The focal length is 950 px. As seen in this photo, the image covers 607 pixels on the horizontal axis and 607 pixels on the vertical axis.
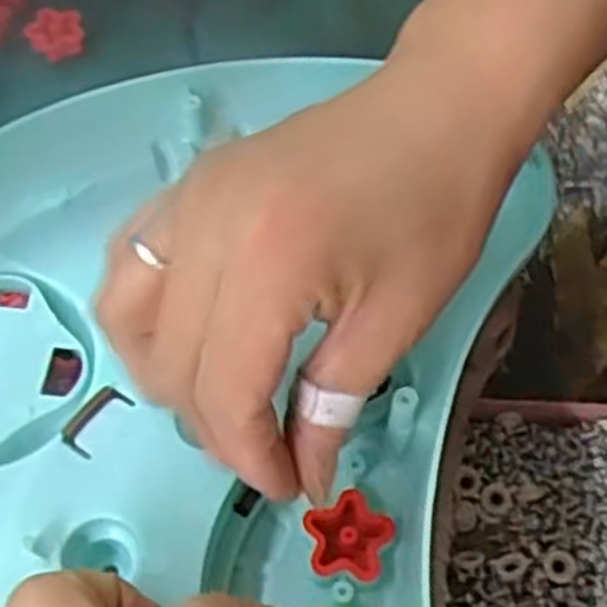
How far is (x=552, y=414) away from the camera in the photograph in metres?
0.330

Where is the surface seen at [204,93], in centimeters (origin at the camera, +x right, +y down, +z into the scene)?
(-3.5, -7.4, 33.1)

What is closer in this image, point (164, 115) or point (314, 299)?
point (314, 299)

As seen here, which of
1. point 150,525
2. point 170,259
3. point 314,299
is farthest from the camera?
point 150,525

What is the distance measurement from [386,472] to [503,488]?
0.165ft

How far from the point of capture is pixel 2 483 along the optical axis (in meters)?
0.281

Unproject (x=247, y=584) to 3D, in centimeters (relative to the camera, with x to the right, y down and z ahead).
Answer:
(-1.7, 8.3, 28.7)

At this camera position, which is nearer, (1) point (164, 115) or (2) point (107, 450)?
(2) point (107, 450)

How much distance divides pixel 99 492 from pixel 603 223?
22.9 centimetres

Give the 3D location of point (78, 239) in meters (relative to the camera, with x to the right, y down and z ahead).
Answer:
(-0.077, -0.022, 0.327)

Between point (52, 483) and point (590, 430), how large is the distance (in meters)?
0.178

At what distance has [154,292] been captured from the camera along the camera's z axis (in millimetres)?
241

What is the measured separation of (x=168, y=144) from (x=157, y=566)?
14.7 centimetres

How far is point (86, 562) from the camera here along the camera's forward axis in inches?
10.87

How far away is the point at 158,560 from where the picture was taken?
26.5 cm

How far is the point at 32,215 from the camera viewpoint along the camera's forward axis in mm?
319

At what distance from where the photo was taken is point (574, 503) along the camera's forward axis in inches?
12.52

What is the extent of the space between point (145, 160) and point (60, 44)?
0.126m

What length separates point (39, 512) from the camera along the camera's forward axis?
0.900ft

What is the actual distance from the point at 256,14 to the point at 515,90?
0.251 meters

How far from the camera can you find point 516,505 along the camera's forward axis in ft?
1.045

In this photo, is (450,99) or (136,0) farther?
(136,0)

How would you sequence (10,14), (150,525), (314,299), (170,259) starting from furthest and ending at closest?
1. (10,14)
2. (150,525)
3. (170,259)
4. (314,299)
